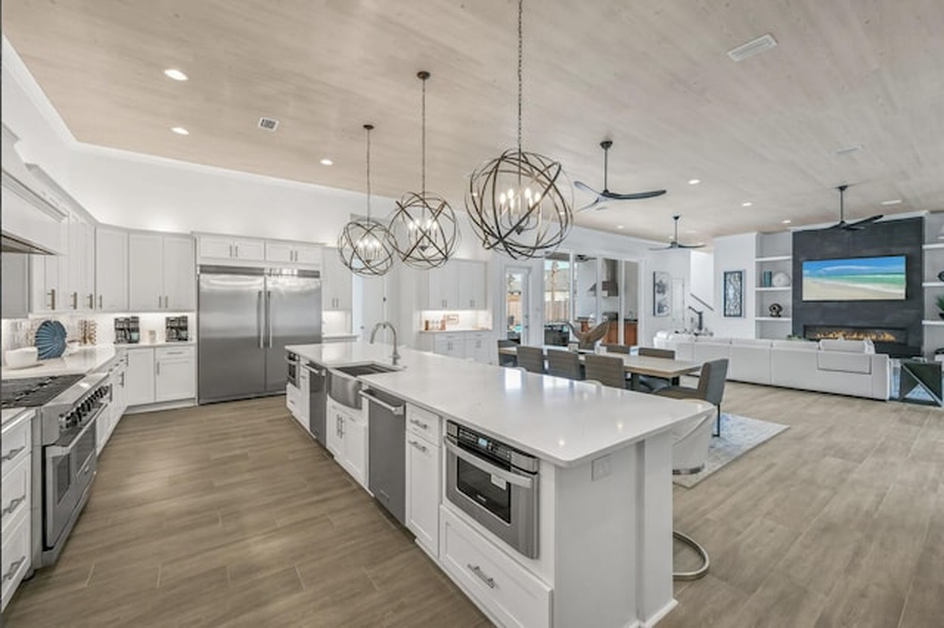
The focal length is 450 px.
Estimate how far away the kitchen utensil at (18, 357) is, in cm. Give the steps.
Edge pixels: (3, 361), (38, 355)
Physical size ≈ 26.8 cm
Apparent size = √((38 − 3)² + (361 − 355)²) = 36 px
Distance = focal length × physical size / apparent size = 450 × 26.8 / 36 = 335.0 cm
